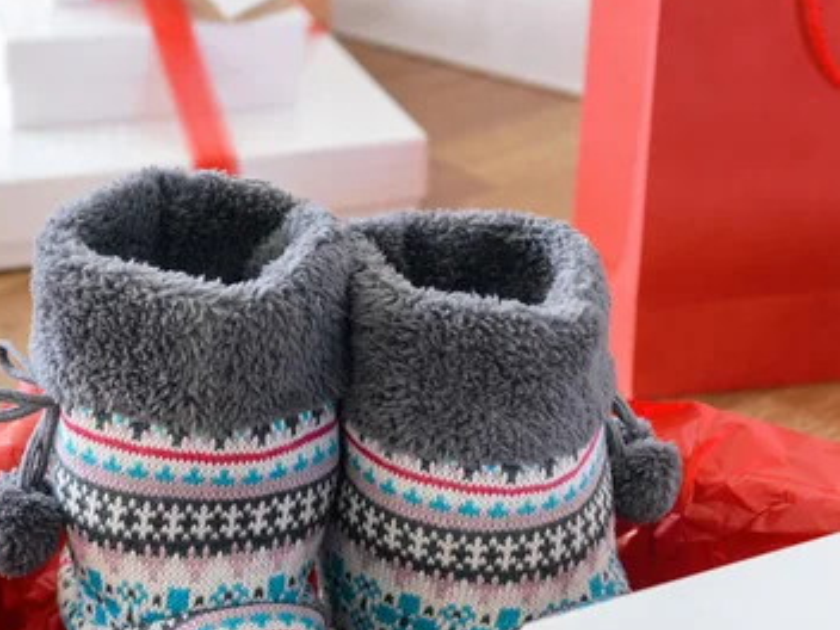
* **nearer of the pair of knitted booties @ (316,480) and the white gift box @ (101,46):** pair of knitted booties
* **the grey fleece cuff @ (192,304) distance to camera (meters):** 1.2
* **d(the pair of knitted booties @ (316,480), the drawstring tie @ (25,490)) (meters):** 0.1
